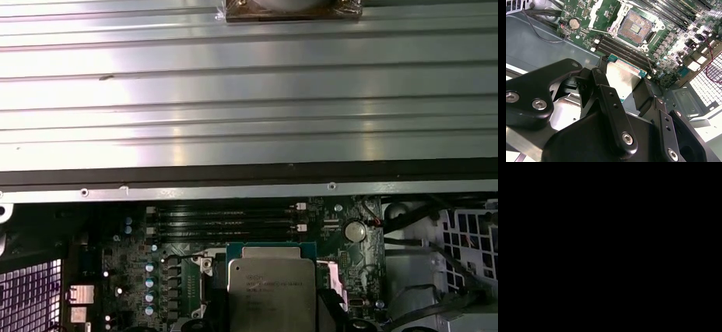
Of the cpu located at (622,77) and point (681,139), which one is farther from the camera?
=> The cpu located at (622,77).
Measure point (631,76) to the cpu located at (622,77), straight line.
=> Around 1.0 cm.
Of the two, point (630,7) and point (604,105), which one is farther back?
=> Point (630,7).
